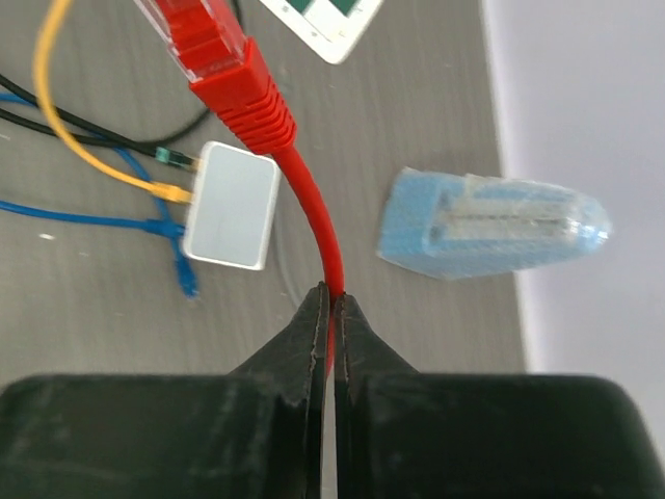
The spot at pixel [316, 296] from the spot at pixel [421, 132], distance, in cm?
42.9 centimeters
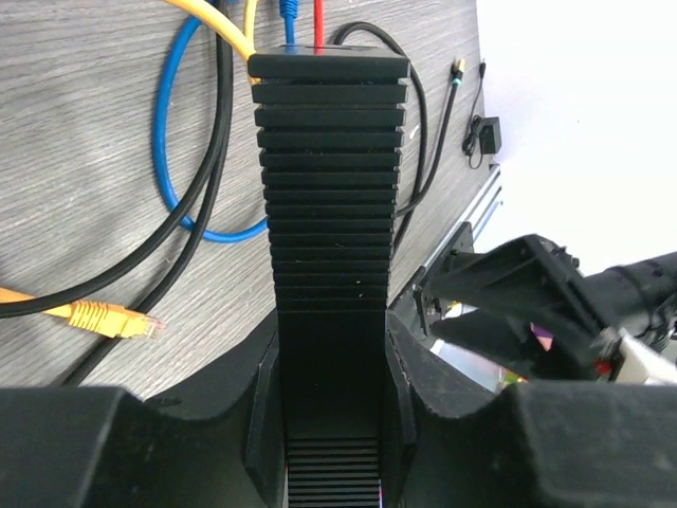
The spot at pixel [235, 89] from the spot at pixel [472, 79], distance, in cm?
49.8 centimeters
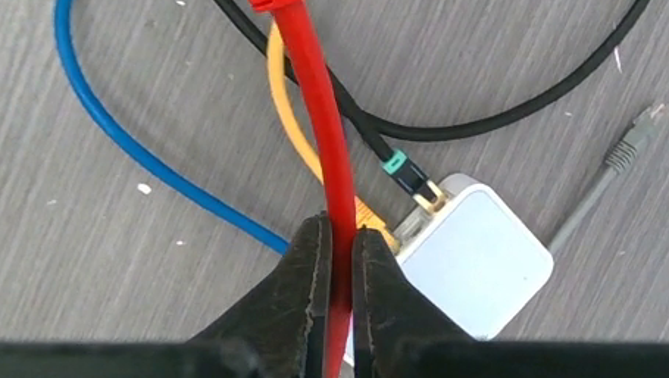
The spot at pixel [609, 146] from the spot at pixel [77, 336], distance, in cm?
27.7 centimeters
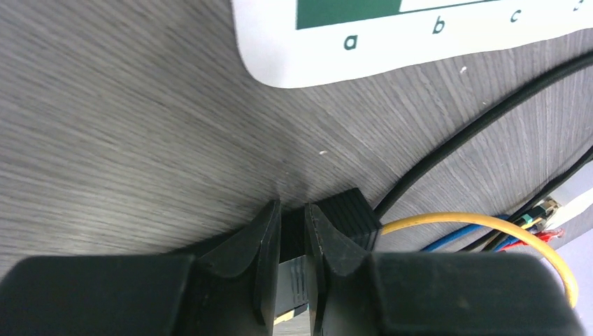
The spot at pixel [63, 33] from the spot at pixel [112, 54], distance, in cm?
1.0 centimeters
